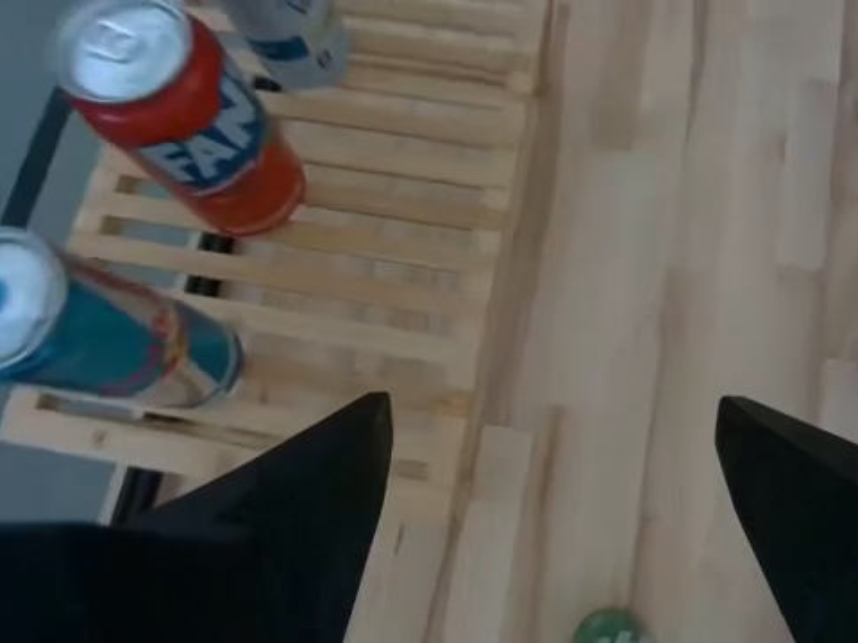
Q1. If a printed copy of the photo were rotated by 180 degrees twice, where would the red can near (x=158, y=86) be, left or right?
A1. Left.

Q2. In top-left-origin pixel coordinates, is the y of the blue-and-silver can near (x=54, y=324) minus the y of the red can near (x=158, y=86) positive or negative?
A2. Positive.

